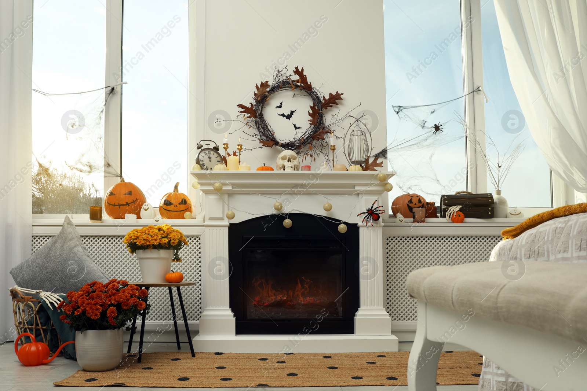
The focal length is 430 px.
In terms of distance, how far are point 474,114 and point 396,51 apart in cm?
85

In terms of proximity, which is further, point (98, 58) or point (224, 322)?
point (98, 58)

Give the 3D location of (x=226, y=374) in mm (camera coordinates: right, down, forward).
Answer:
(-347, 927, 2234)

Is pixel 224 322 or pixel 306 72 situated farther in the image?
pixel 306 72

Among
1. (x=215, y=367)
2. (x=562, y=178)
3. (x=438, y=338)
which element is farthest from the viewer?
(x=562, y=178)

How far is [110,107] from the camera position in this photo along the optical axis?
3510 millimetres

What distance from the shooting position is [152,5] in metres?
3.59

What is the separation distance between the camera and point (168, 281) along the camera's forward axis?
8.39 feet

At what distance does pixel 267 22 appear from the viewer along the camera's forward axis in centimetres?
341

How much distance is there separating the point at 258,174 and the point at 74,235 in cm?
125

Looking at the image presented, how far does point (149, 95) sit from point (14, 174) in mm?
1158

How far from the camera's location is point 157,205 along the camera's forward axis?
348cm

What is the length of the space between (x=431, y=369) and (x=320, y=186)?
1972 millimetres

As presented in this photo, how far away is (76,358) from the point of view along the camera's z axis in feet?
8.02

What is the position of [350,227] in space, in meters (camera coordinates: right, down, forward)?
(0.38, 0.22, 2.91)

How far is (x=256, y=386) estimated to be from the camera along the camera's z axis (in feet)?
6.72

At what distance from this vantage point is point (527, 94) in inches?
127

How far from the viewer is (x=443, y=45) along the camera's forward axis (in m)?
3.67

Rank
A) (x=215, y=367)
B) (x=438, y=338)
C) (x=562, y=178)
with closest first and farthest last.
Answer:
(x=438, y=338), (x=215, y=367), (x=562, y=178)

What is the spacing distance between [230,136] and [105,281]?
4.54ft

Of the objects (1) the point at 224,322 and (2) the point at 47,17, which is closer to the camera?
(1) the point at 224,322

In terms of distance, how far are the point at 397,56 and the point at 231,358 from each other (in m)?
2.70

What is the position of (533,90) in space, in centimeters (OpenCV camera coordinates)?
(178, -78, 319)
